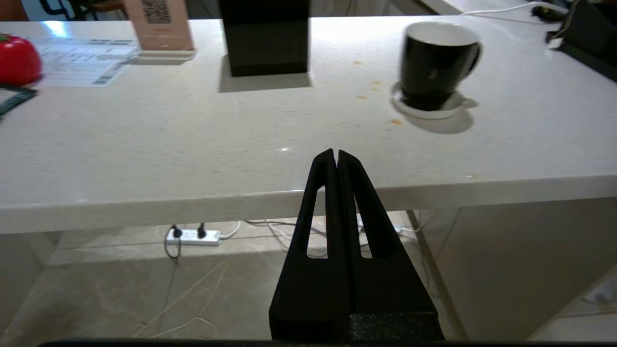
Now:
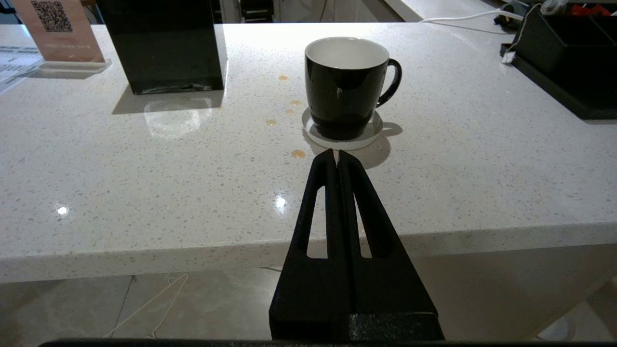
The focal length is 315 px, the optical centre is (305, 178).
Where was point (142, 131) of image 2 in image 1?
[251, 106]
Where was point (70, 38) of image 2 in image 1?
[167, 29]
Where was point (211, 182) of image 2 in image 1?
[331, 143]
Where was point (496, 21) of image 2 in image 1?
[534, 12]
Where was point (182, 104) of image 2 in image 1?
[277, 84]
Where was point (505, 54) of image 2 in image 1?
[552, 41]
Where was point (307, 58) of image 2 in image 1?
[408, 37]
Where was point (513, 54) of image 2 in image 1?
[560, 40]
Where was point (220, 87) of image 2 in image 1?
[304, 71]
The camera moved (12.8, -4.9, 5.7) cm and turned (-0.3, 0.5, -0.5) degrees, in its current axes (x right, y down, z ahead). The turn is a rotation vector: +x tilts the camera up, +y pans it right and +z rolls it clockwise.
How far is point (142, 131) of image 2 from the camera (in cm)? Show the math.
Same point in image 1: (251, 106)
Lens distortion: small
With the camera's turn undone = (251, 106) rotated by (0.3, -0.5, 0.5) degrees = (249, 104)
Shift in x = 249 - 142 = 107 px
Pixels from centre = 249 - 305 = -56 px
Depth = (focal length * move right - pixels from centre * move ahead) / shift = (315 * 12.8 - (-56) * 5.7) / 107 = (4032 - (-319.2)) / 107 = 4351.2 / 107 = 40.7 cm
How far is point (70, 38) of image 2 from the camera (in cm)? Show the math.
Same point in image 1: (167, 29)
Lens distortion: small
With the camera's turn undone = (167, 29) rotated by (0.3, -0.5, 0.5) degrees = (165, 25)
Shift in x = 165 - 70 = 95 px
Pixels from centre = 165 - 305 = -140 px
Depth = (focal length * move right - pixels from centre * move ahead) / shift = (315 * 12.8 - (-140) * 5.7) / 95 = (4032 - (-798)) / 95 = 4830 / 95 = 50.8 cm
